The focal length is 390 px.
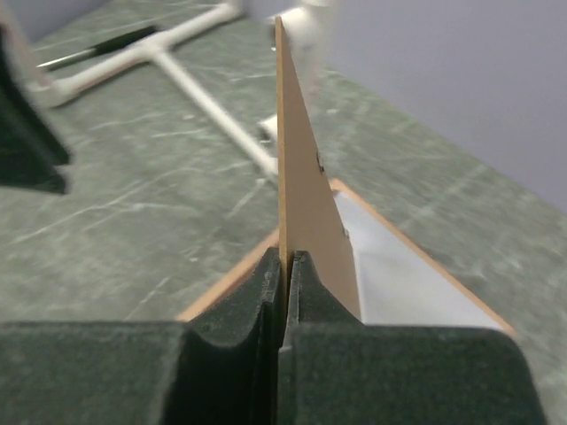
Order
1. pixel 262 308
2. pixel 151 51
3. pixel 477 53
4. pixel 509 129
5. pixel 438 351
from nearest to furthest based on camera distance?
pixel 438 351
pixel 262 308
pixel 477 53
pixel 509 129
pixel 151 51

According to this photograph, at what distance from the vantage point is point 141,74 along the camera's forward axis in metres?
0.70

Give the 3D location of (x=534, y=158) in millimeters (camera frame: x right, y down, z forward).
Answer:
(406, -87, 595)

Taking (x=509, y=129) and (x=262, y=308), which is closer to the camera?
(x=262, y=308)

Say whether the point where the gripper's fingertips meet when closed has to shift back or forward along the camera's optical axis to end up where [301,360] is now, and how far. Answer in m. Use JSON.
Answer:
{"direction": "back", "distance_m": 0.118}

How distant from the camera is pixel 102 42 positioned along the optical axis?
0.71 metres

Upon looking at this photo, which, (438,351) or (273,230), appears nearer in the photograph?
(438,351)

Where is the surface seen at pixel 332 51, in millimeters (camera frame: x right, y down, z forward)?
(94, -303, 717)

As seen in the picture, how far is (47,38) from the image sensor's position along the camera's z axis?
727 mm

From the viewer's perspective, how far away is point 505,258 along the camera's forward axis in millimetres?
579

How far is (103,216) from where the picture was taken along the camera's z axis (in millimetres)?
573

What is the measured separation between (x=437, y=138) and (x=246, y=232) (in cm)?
38.4

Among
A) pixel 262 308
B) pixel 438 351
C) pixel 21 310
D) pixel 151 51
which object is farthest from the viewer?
pixel 151 51

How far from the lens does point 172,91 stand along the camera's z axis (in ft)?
2.25

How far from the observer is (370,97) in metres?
0.71

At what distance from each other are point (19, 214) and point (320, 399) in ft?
2.16

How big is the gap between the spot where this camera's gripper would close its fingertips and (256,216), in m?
0.44

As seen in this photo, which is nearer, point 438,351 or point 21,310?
point 438,351

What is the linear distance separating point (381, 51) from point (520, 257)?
0.41m

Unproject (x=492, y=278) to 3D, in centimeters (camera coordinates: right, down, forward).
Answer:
(31.6, 10.0, 56.3)

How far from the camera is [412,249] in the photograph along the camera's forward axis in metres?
0.56

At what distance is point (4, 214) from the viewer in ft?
1.86

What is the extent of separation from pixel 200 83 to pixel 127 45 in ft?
0.53

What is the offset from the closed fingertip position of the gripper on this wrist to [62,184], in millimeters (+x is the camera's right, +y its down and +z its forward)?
(-162, -38, 136)

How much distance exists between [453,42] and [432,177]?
0.21 meters

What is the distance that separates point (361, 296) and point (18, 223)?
0.50 metres

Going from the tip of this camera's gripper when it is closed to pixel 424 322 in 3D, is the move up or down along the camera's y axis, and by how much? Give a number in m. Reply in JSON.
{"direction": "down", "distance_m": 0.133}
